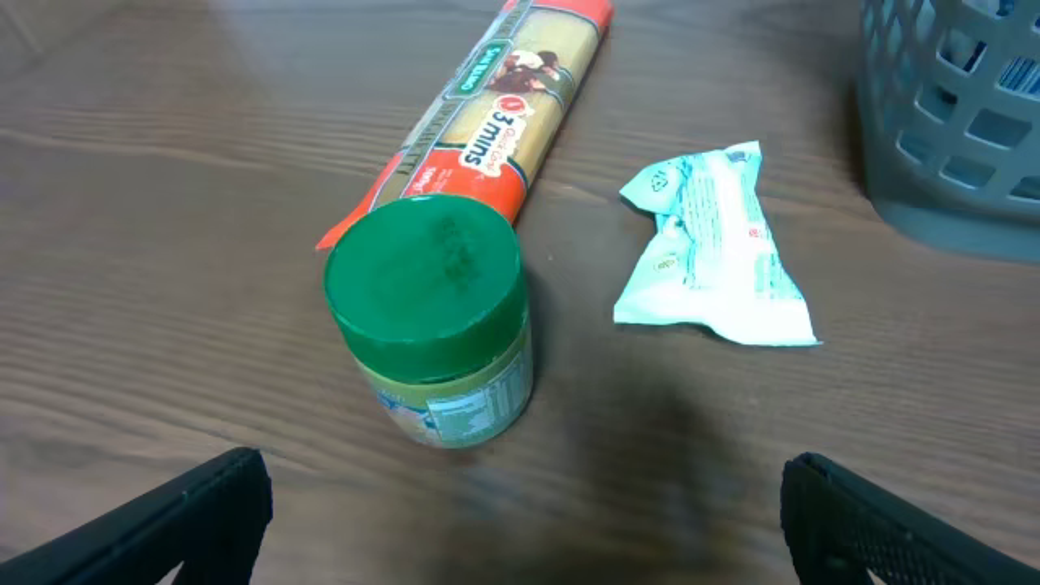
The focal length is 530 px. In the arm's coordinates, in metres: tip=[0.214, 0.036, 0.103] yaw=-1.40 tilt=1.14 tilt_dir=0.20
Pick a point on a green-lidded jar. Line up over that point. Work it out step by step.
Green-lidded jar: pixel (424, 270)
Spot straight below the gripper: below the picture
Error right in the picture ≈ -0.033 m
Error up in the picture ≈ 0.080 m
Picture right, in the arm's axes = (cos(yaw), sin(yaw)) = (cos(-1.40), sin(-1.40)) = (0.170, -0.985)
Picture up, in the arm's axes = (-sin(yaw), cos(yaw)) = (0.985, 0.170)
Move = error right × picture right + error up × picture up = -0.033 × (0.170, -0.985) + 0.080 × (0.985, 0.170) = (0.073, 0.046) m
Goal = tip + move = (0.214, 0.036) + (0.073, 0.046) = (0.287, 0.082) m
Length of the move = √(0.073² + 0.046²) = 0.086 m
Lined up before the move (within 0.02 m)? 0.086 ≥ 0.02, so no
